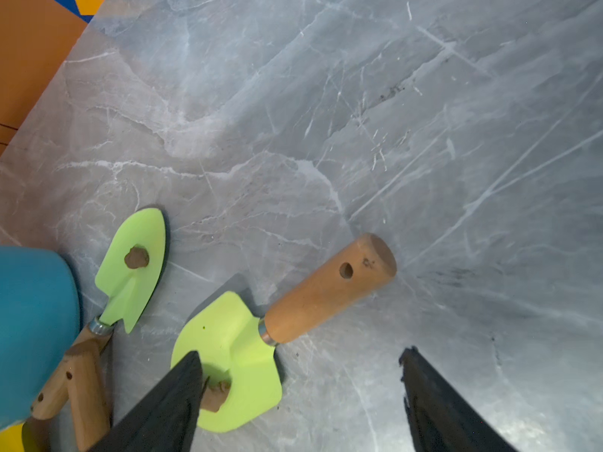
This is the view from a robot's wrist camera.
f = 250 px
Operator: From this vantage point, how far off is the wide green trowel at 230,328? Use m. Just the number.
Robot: 0.177
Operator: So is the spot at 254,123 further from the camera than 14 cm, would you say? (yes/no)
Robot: Yes.
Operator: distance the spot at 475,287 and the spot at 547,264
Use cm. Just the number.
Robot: 3.0
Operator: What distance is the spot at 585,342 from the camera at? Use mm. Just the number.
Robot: 107
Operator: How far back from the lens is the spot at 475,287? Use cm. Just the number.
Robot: 12.4
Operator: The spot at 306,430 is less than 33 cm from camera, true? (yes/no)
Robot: Yes.
